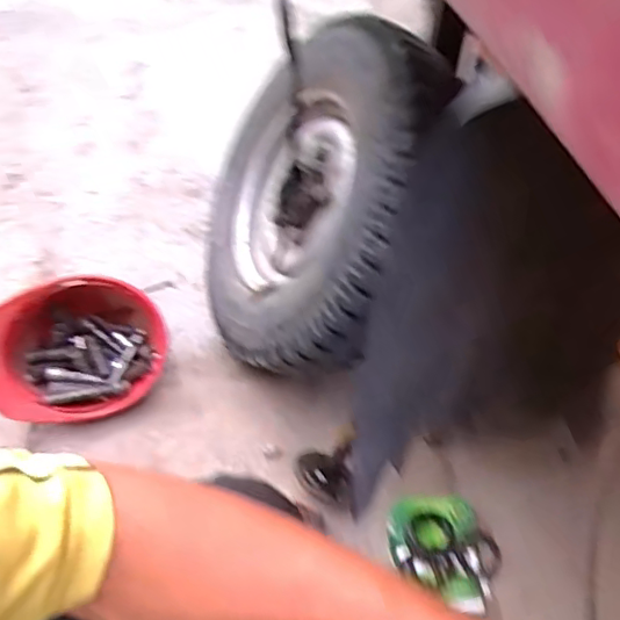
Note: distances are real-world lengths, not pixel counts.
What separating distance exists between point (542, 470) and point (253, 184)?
0.694 m

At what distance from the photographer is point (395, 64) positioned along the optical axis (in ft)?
3.107

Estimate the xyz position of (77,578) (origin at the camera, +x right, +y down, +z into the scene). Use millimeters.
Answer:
(-110, 127, 314)

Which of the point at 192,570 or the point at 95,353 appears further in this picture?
the point at 95,353

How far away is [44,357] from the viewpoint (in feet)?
3.617

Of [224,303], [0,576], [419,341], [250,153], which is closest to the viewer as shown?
[0,576]

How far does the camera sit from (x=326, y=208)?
1.000 m

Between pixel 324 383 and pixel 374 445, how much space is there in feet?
2.290

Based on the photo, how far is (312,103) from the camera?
42.41 inches

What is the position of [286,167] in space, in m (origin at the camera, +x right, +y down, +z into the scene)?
(-0.041, -0.246, 1.147)

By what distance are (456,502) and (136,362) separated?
1.823 feet

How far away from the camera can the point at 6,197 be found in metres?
1.569

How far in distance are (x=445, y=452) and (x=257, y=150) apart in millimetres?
630

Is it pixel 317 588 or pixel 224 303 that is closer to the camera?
pixel 317 588

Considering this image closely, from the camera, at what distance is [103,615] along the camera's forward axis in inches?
13.40

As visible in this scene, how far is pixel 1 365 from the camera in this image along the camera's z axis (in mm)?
1064

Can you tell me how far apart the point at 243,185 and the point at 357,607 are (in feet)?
3.341

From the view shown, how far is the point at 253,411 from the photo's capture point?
1105 millimetres

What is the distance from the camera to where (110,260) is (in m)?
1.403

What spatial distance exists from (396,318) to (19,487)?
0.663 ft

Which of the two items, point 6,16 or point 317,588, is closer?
point 317,588

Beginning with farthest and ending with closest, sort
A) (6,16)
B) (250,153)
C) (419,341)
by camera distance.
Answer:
(6,16)
(250,153)
(419,341)

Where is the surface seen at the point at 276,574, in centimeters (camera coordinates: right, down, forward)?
(-1.6, 12.8, 32.3)
